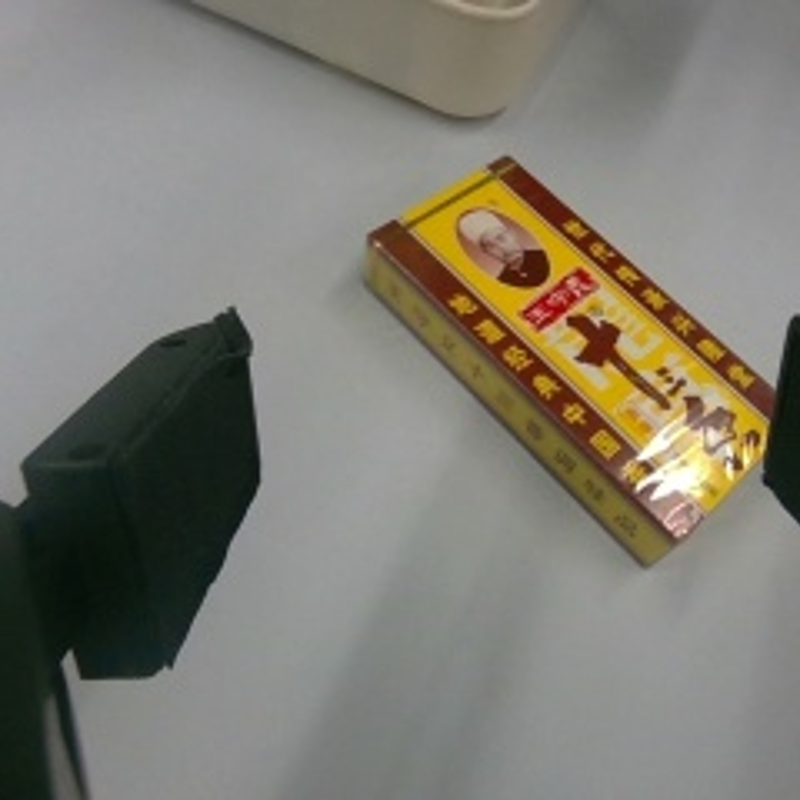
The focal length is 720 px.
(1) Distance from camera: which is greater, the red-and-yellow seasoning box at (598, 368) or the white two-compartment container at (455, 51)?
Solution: the white two-compartment container
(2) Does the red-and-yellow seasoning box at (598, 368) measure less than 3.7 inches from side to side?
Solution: yes
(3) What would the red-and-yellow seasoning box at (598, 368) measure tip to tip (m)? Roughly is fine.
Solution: 0.12 meters
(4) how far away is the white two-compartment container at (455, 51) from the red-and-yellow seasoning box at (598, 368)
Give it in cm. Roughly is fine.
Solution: 12 centimeters
